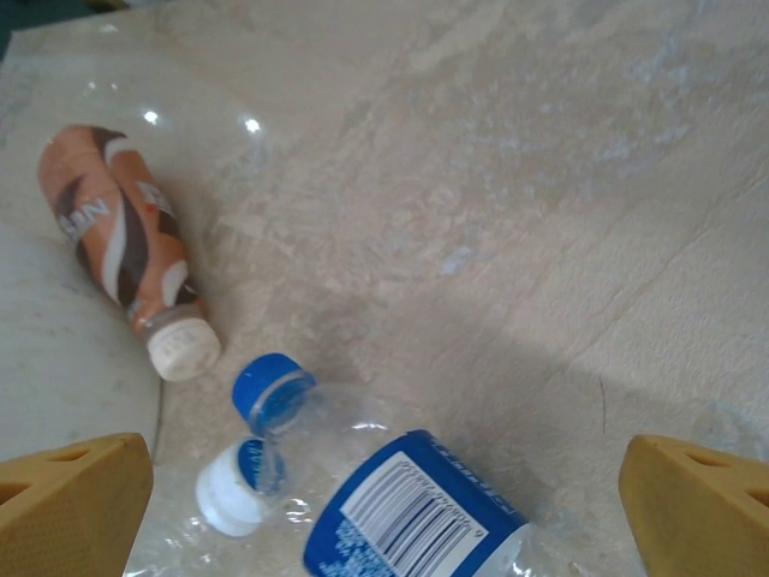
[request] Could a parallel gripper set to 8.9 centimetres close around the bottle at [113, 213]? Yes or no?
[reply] yes
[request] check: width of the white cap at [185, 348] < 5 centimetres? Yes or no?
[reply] yes
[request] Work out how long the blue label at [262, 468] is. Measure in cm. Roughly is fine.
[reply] 2
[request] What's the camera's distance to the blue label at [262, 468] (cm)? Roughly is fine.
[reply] 18
